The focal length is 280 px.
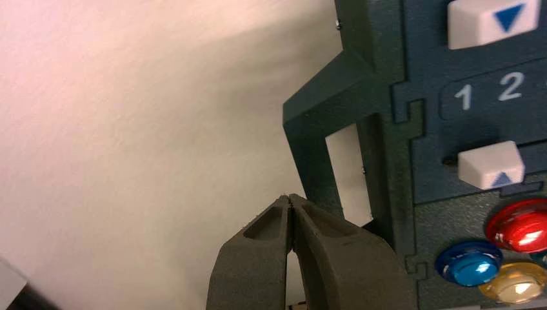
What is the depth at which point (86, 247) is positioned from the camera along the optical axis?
0.953 ft

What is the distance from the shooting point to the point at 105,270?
0.313 meters

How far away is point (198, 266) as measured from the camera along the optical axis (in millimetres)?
306

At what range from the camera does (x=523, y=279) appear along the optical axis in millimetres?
148

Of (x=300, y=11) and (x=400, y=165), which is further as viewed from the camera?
(x=300, y=11)

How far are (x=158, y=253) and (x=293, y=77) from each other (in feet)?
0.764

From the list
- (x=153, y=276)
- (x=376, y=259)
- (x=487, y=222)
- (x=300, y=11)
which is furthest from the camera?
(x=153, y=276)

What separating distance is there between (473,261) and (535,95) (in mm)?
83

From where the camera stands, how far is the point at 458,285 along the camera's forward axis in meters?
0.158

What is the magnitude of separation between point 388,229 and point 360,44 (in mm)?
91

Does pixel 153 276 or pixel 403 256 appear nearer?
pixel 403 256

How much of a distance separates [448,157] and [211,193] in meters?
0.183

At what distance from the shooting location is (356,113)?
0.103m

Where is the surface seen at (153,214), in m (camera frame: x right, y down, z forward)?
(-0.111, 0.054, 0.260)

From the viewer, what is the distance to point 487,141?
0.107 m

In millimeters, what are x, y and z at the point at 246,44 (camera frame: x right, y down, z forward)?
(-16, -68, 171)

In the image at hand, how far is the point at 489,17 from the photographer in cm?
7.2

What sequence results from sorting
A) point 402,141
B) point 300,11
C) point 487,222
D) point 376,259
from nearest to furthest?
point 376,259, point 402,141, point 487,222, point 300,11

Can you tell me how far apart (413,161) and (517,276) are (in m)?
0.103

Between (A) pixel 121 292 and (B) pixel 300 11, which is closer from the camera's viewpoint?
(B) pixel 300 11

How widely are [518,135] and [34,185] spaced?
33.3cm

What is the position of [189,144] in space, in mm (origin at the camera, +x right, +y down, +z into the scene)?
(-64, -9, 214)

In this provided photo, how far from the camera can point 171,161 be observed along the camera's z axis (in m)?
0.224
